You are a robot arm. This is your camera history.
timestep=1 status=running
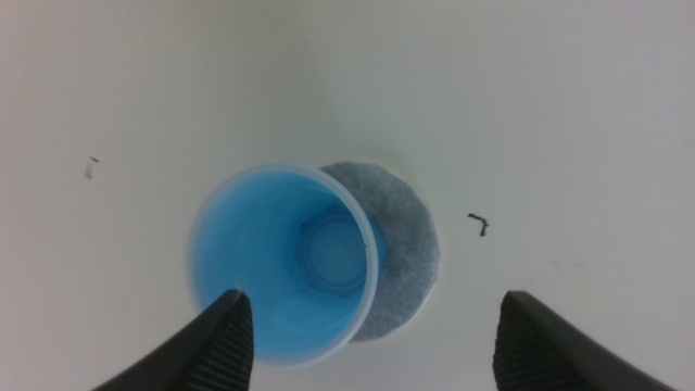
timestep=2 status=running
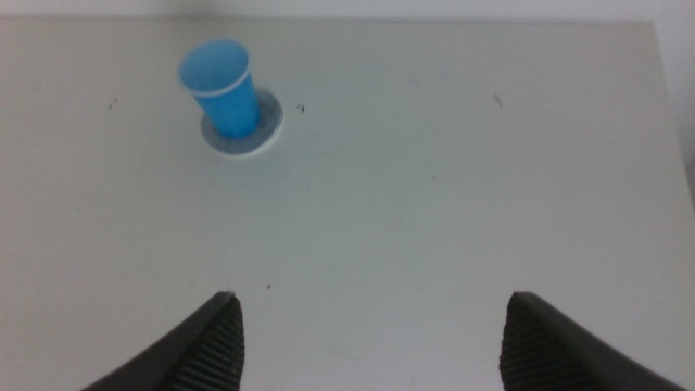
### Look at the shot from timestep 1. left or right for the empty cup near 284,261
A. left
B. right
A

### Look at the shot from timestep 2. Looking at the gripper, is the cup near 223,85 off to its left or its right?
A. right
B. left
B

